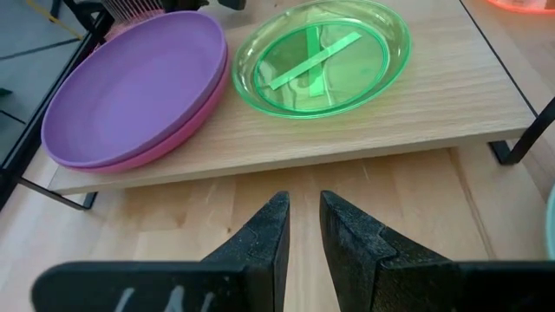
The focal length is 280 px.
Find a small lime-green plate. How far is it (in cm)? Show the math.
Position in the image: (323, 57)
Endpoints: (232, 73), (410, 43)
Apparent size = √((410 - 232)² + (73 - 43)²) = 181 px
True size ≈ 15.7 cm
Depth = focal length × true size / apparent size = 280 × 15.7 / 181 = 24.3 cm
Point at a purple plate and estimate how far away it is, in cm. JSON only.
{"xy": [137, 89], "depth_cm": 30.1}
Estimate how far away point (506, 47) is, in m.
0.272
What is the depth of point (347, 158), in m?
0.210
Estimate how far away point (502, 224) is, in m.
0.190
